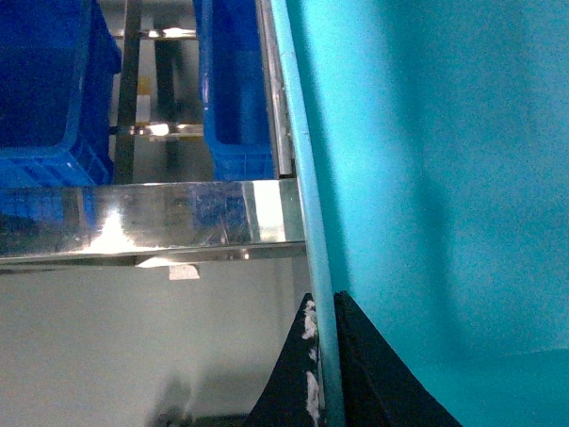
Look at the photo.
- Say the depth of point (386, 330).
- about 165 mm
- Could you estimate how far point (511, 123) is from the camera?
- about 183 mm
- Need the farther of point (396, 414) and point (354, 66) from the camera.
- point (354, 66)
